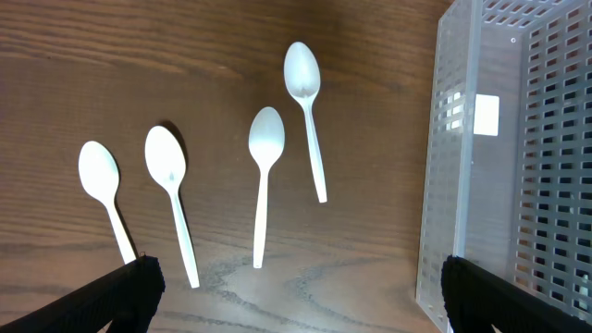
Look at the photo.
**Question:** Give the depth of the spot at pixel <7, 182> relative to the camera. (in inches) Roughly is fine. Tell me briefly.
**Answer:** Looking through the camera, the spot at pixel <7, 182> is about 12 inches away.

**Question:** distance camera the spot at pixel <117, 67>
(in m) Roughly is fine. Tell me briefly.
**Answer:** The spot at pixel <117, 67> has a depth from the camera of 0.31 meters.

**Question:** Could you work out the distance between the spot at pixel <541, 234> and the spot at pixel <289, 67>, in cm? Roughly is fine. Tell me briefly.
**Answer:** The distance from the spot at pixel <541, 234> to the spot at pixel <289, 67> is 31 centimeters.

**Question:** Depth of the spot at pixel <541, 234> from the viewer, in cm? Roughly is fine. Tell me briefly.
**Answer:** From where the picture was taken, the spot at pixel <541, 234> is about 30 centimeters away.

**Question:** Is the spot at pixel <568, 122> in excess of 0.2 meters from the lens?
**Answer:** Yep.

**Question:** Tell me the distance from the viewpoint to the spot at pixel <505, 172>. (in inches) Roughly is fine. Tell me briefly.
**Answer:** Looking through the camera, the spot at pixel <505, 172> is about 13 inches away.

